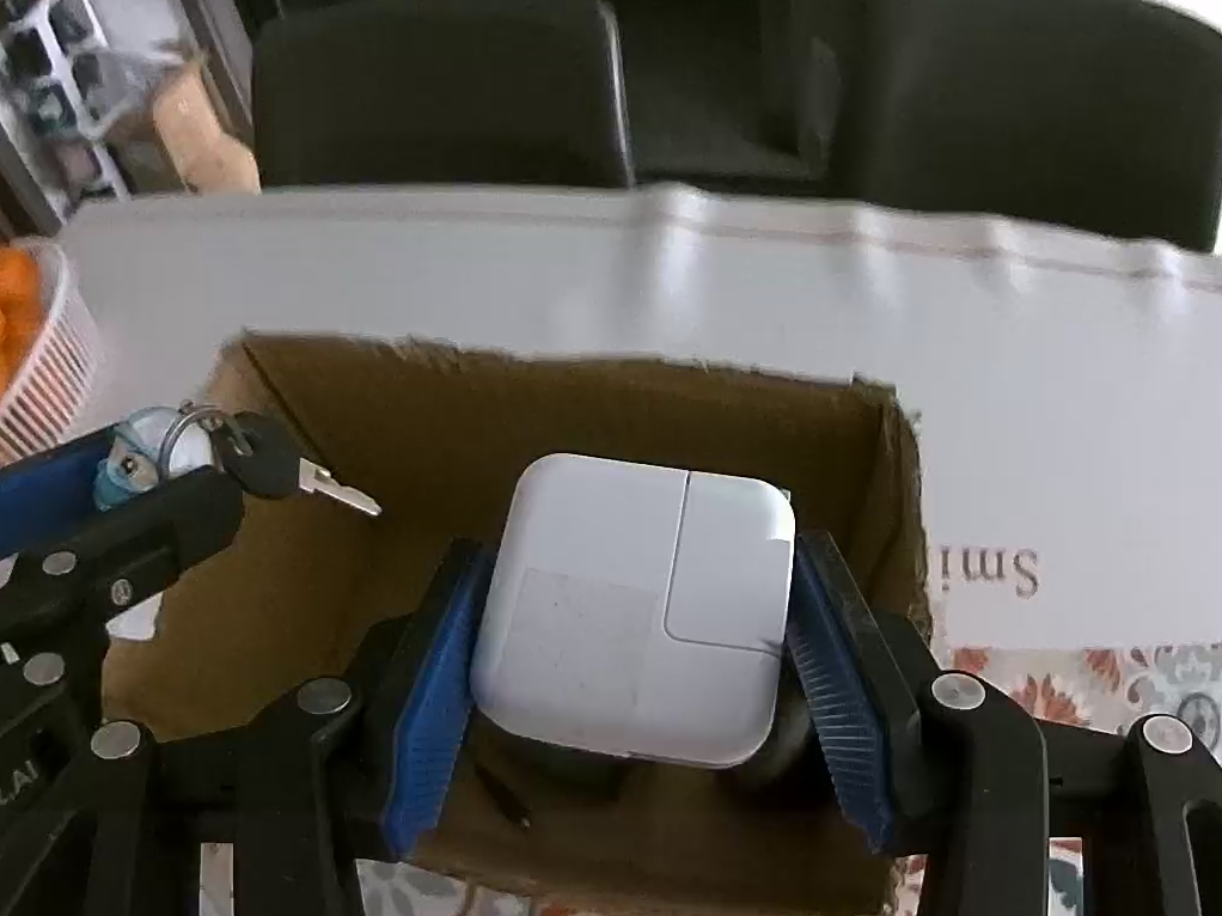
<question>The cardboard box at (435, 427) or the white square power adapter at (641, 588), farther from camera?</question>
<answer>the cardboard box</answer>
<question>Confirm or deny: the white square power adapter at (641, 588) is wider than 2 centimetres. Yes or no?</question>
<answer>yes</answer>
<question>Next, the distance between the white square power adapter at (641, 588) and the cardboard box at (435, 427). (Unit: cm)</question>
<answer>about 17.2 centimetres</answer>
